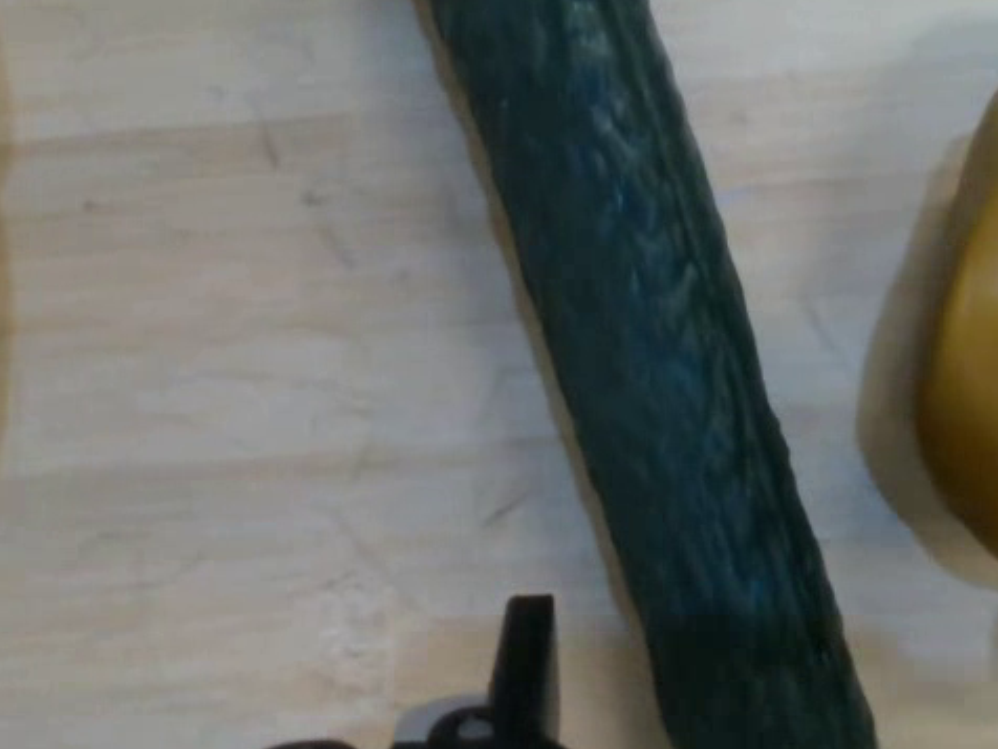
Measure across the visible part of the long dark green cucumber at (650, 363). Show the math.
Actual span ≈ 3.7 cm
Opposite edges: (562, 393), (751, 331)
Span in the image = sqrt((751 - 562)^2 + (393 - 331)^2) = 199 px
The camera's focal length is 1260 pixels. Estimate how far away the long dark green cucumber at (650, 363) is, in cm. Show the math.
Distance = focal length * actual span / span in the image = 1260 * 3.7 / 199 = 23.4 cm
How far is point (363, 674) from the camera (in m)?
0.252
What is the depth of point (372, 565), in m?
0.256
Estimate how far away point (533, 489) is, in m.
0.256
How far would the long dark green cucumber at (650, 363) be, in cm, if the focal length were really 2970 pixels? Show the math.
Distance = focal length * actual span / span in the image = 2970 * 3.7 / 199 = 55.2 cm
